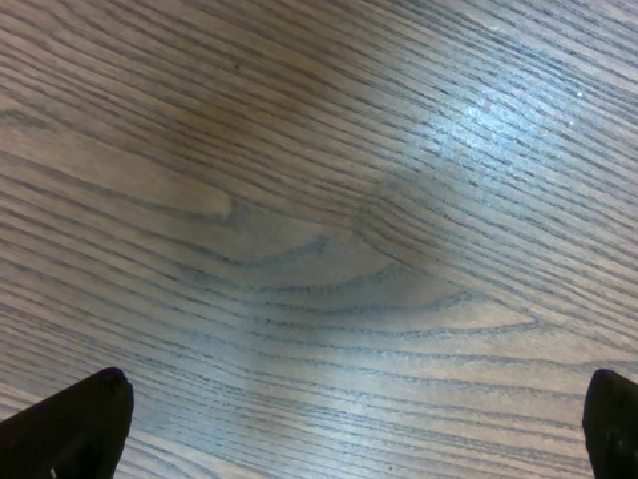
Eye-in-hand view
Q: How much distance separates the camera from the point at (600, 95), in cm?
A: 14.7 centimetres from the camera.
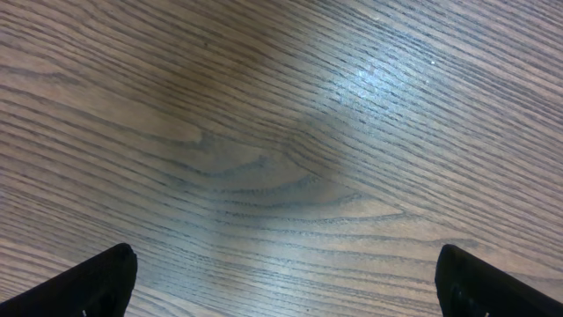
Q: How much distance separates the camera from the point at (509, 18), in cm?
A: 14.8 centimetres from the camera.
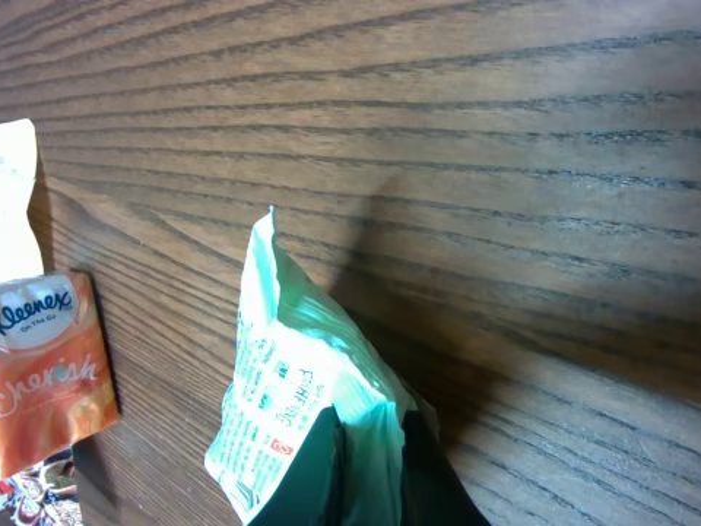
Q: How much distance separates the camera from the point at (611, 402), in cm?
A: 9.6 centimetres from the camera.
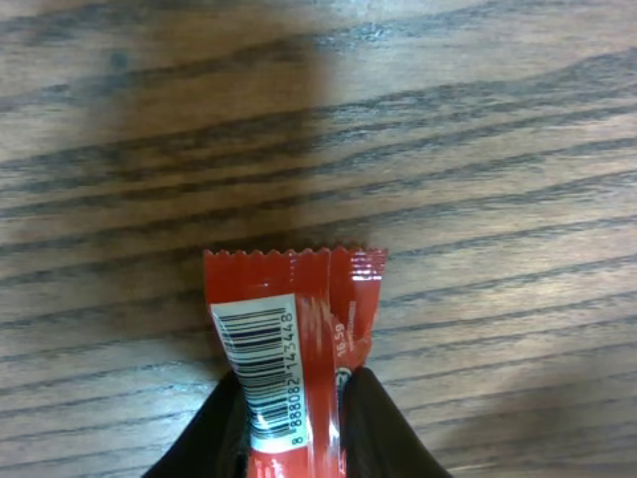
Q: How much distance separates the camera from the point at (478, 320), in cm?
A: 10.0 centimetres from the camera.
